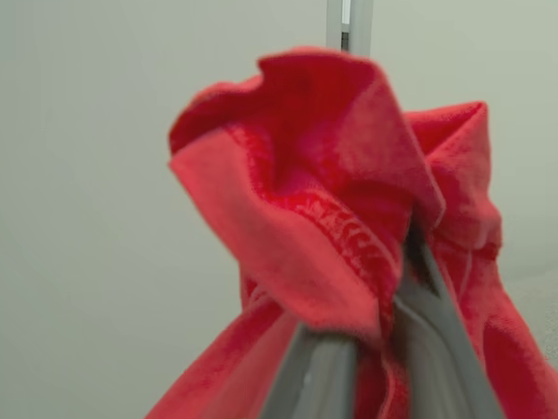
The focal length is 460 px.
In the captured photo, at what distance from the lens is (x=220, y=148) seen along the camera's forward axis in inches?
3.21

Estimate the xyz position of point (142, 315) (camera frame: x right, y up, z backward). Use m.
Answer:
(-0.207, -0.164, -0.761)

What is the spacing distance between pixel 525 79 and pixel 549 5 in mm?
171

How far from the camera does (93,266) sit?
715 mm

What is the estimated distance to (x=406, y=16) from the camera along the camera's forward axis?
0.803 m

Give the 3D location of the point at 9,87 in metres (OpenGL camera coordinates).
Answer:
(-0.327, 0.151, -0.622)

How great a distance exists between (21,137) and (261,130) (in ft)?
2.118

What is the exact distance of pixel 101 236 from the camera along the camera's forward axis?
710 mm

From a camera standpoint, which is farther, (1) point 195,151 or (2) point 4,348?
(2) point 4,348

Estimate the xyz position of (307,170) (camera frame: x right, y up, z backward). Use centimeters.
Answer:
(0.6, 0.7, -8.8)

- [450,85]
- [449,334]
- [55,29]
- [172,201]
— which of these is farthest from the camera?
[450,85]

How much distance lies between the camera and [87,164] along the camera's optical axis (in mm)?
678

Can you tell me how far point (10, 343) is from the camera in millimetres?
698

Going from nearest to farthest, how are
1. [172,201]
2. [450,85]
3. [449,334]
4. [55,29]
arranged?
1. [449,334]
2. [55,29]
3. [172,201]
4. [450,85]

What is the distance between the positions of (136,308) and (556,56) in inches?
40.34

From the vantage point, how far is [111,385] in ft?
2.521

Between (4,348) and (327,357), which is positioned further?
(4,348)

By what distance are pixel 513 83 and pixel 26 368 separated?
1.033m

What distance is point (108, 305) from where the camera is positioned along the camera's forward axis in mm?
736

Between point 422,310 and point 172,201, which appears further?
point 172,201

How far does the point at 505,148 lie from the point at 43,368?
961 mm

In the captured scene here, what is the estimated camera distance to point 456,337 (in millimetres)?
68

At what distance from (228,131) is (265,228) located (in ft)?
0.070
